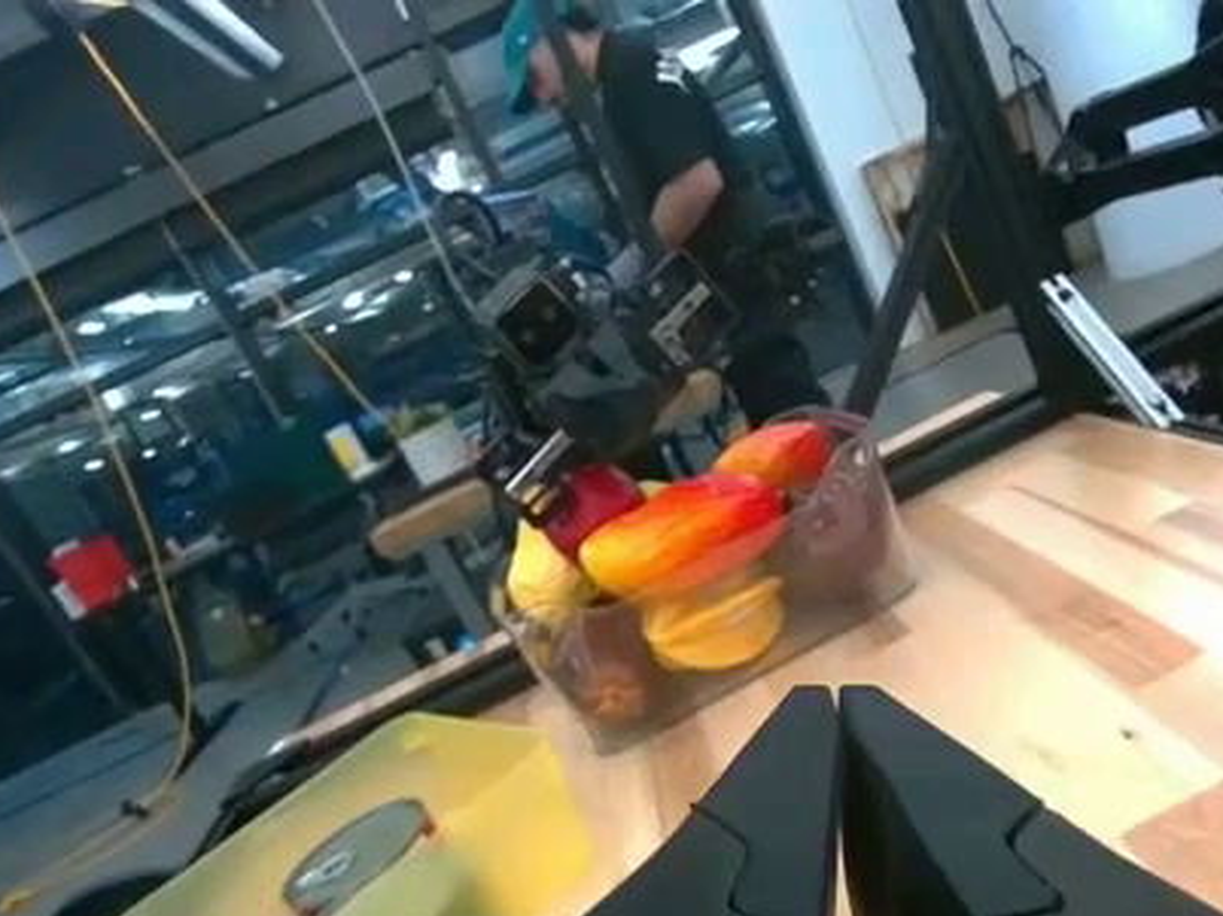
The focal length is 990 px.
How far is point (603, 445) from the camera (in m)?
0.586
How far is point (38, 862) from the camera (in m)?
3.768
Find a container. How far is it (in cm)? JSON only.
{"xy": [777, 576], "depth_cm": 59.5}
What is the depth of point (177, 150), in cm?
439.7
